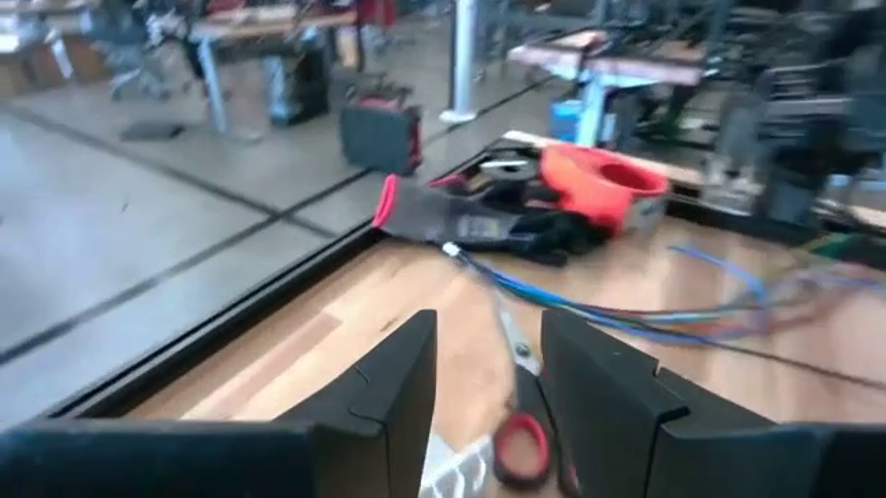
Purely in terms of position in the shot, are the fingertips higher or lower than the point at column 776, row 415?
higher

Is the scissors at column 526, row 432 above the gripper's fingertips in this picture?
no

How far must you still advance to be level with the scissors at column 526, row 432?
13.2 cm

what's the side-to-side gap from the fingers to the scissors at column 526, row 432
4.0 cm to the right

